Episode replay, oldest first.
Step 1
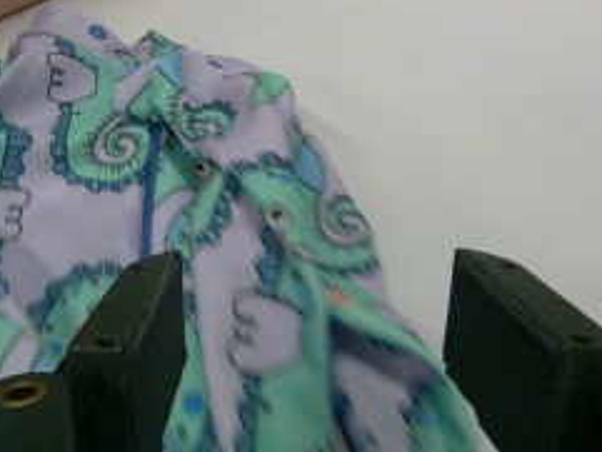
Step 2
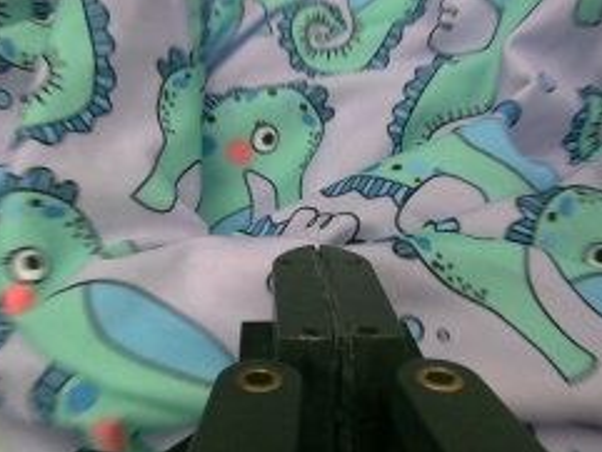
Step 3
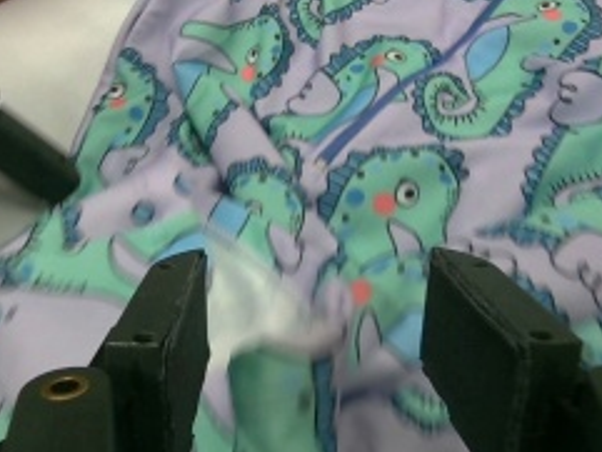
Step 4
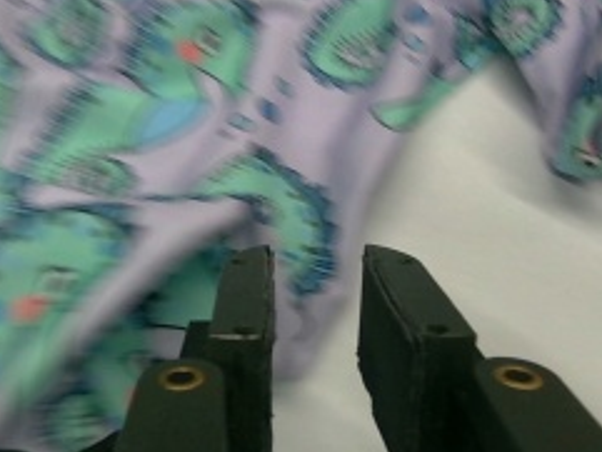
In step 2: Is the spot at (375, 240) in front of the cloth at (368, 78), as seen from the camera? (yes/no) yes
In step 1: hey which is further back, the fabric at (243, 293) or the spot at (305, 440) the fabric at (243, 293)
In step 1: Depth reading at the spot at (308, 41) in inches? 11.8 inches
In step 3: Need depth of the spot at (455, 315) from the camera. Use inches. 3.6 inches
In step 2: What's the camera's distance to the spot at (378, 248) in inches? 4.3 inches
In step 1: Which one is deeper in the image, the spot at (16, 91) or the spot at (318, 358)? the spot at (16, 91)
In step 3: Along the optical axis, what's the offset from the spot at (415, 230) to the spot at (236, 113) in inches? 1.3 inches
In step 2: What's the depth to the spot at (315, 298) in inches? 3.4 inches
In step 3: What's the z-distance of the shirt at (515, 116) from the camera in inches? 8.6 inches
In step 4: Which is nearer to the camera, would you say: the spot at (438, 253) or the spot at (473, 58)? the spot at (438, 253)
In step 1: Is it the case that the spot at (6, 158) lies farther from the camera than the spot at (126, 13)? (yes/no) no
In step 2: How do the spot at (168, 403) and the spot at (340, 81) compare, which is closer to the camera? the spot at (168, 403)
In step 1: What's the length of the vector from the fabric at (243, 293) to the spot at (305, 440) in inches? 2.0 inches
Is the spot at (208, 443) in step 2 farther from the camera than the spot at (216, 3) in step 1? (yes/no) no
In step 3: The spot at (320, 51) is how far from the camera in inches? 10.0 inches
